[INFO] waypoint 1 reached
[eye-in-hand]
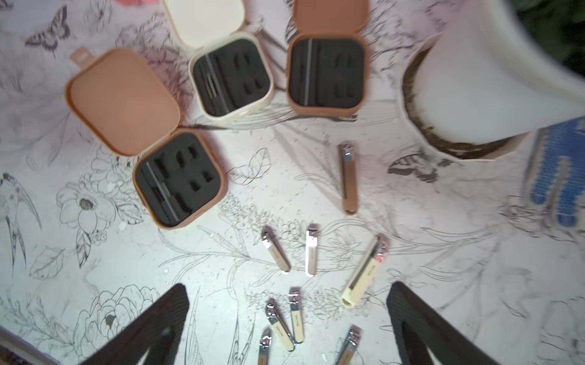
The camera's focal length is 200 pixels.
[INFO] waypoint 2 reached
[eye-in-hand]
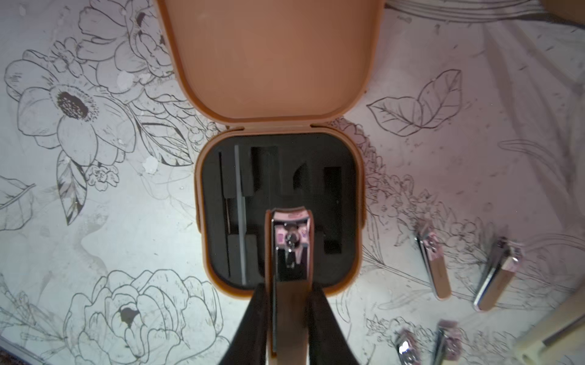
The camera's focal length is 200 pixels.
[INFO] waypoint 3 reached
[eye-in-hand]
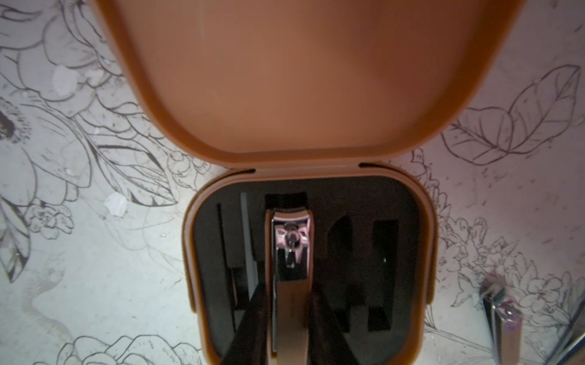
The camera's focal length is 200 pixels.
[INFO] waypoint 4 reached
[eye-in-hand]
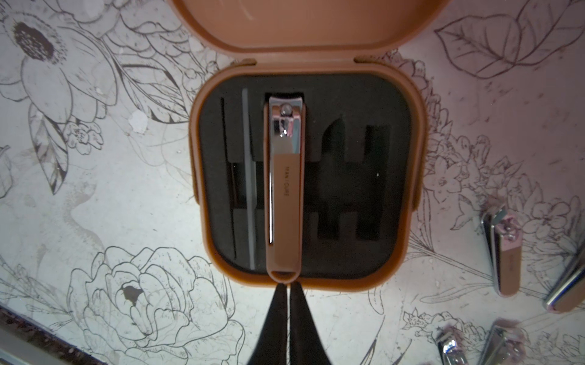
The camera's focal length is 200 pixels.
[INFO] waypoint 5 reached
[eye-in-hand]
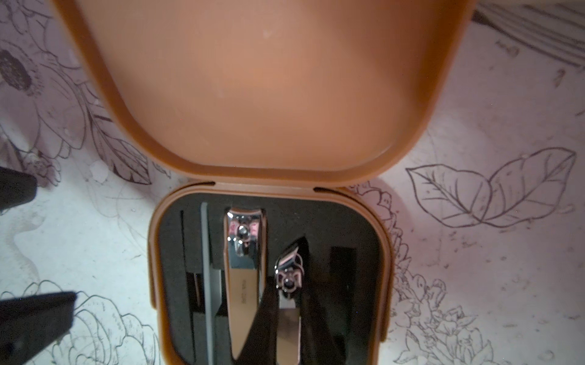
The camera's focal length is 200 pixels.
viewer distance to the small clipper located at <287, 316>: 9 centimeters.
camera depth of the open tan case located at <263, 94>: 7 centimeters.
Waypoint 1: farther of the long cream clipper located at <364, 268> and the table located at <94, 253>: The table.
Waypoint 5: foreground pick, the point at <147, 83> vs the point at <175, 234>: The point at <147, 83>.
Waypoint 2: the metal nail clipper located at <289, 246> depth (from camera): 8 centimeters.
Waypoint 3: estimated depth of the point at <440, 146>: 10 centimeters.
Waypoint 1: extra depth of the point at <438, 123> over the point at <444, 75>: 4 centimeters.
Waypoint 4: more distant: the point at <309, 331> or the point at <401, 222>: The point at <401, 222>.
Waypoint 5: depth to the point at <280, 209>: 9 centimeters.
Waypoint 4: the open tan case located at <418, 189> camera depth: 10 centimeters.
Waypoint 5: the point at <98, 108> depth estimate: 11 centimeters.
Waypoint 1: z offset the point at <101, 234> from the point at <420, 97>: 4 centimeters.
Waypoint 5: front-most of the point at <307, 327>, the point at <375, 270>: The point at <307, 327>.
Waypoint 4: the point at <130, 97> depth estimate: 12 centimeters.
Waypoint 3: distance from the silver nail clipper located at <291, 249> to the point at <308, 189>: 2 centimeters.
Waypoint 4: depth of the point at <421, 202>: 12 centimeters.
